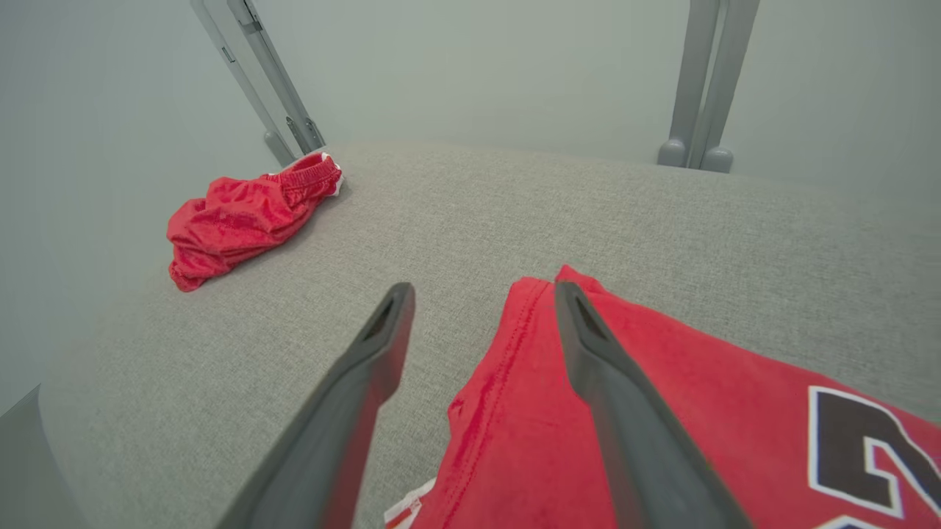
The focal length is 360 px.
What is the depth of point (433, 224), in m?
0.343
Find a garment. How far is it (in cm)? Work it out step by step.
Position in the image: (226, 226)
Endpoints: (173, 251), (337, 165)
Apparent span = sqrt((337 - 173)**2 + (251 - 165)**2) = 185 px
True span ~ 18.7 cm
Depth = focal length * true span / apparent span = 360 * 18.7 / 185 = 36.4 cm
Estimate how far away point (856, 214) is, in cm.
26.4
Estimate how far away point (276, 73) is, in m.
1.015
